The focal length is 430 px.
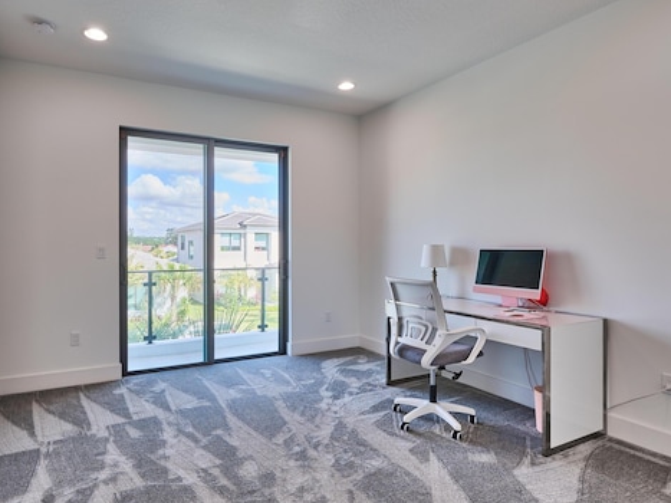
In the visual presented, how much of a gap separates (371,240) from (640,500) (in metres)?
3.15

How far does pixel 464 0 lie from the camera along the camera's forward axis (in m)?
2.66

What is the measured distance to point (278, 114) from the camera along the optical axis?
4486 millimetres

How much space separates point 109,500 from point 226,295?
2560 millimetres

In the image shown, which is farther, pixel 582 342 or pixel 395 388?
pixel 395 388

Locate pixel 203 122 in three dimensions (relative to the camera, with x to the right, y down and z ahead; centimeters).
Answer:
(-130, -126, 407)

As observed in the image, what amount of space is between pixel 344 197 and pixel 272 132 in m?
1.10

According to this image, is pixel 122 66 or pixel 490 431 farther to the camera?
pixel 122 66

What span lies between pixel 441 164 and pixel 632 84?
1.54 m

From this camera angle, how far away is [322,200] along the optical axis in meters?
4.79

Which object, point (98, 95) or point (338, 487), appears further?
point (98, 95)

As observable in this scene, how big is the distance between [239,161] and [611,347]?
3511 millimetres

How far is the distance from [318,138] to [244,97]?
36.5 inches

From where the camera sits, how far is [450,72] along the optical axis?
383cm

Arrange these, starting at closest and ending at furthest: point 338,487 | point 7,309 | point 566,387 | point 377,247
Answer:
point 338,487
point 566,387
point 7,309
point 377,247

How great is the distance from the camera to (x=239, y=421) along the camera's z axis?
9.50 ft

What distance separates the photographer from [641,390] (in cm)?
274

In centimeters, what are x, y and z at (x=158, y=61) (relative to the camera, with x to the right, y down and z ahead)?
(-144, -155, 334)

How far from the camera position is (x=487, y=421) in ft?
10.0

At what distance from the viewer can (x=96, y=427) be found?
2.72 metres

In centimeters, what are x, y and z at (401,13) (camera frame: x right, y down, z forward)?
(42, -153, 278)

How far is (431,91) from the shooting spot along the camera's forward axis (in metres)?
4.10

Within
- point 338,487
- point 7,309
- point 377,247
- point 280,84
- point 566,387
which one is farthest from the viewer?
point 377,247
